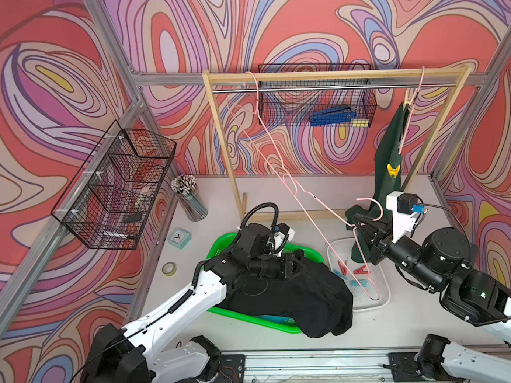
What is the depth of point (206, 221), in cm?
108.1
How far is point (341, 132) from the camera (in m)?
1.11
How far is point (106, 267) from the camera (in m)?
0.81
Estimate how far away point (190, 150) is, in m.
1.16
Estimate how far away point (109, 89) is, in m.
0.82
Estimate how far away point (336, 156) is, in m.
1.20
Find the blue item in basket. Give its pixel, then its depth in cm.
(326, 117), 83.6 cm
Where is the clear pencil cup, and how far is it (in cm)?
(186, 188), 94.2 cm
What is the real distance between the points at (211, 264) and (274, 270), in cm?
16.2
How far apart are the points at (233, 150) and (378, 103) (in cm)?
61.9
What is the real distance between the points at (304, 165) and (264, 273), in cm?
68.7
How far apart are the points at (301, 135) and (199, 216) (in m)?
0.53
